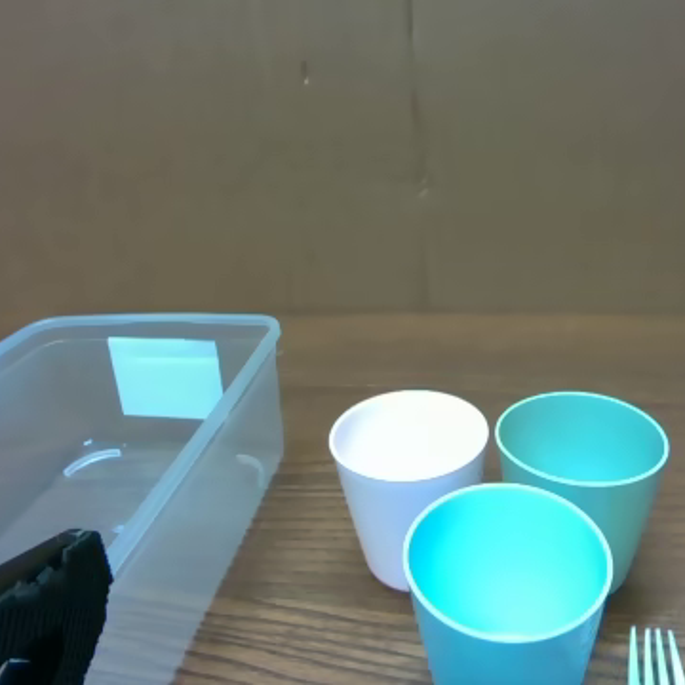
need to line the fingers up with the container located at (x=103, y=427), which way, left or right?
left

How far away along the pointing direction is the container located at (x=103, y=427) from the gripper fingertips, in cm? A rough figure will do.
31

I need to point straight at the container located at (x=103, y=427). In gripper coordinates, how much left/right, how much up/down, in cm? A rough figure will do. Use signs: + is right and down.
-22, 18

